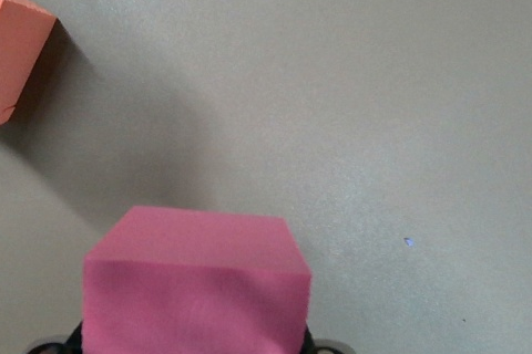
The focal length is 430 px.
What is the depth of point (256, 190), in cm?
24.0
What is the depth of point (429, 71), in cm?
23.1
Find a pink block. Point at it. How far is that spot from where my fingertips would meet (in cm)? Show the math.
Where the fingertips would meet: at (198, 328), depth: about 16.4 cm
Pink block: at (195, 294), depth: about 11.0 cm
Forward = object depth - fingertip depth = 11.0 - 16.4 = -5.4 cm
Right of the fingertips: about 0.3 cm
Down from the fingertips: about -2.9 cm
Distance = sqrt(forward^2 + right^2 + down^2) = sqrt((-5.4)^2 + 0.3^2 + (-2.9)^2) = 6.1 cm
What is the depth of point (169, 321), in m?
0.111
